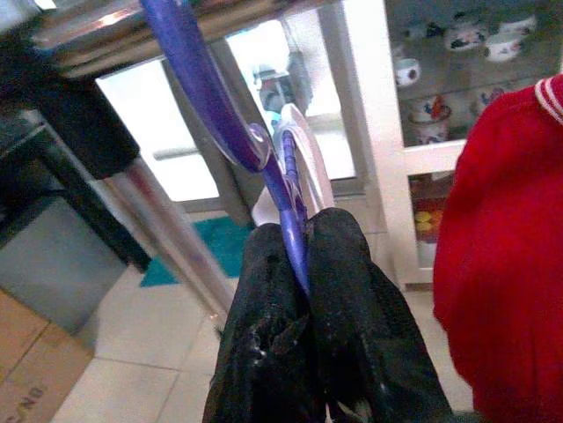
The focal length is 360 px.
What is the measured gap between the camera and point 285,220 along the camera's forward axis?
0.08 metres

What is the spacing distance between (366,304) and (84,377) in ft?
4.54

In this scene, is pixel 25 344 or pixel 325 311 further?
pixel 25 344

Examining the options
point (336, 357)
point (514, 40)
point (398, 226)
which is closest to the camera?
point (336, 357)

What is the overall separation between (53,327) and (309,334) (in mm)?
1341

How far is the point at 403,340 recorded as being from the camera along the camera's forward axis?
59mm

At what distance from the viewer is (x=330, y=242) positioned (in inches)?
2.95

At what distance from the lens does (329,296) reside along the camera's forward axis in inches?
2.52

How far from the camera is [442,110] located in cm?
67.7

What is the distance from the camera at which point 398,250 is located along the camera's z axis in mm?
854

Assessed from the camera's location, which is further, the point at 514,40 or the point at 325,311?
the point at 514,40

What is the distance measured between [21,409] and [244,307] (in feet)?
4.42

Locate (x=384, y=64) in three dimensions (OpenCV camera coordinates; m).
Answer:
(0.169, -0.236, 0.587)

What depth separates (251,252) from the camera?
80 mm

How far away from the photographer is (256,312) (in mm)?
63

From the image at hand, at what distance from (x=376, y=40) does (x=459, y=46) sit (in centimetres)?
15.3

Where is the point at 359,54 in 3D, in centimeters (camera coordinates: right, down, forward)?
(12.8, -25.6, 59.1)
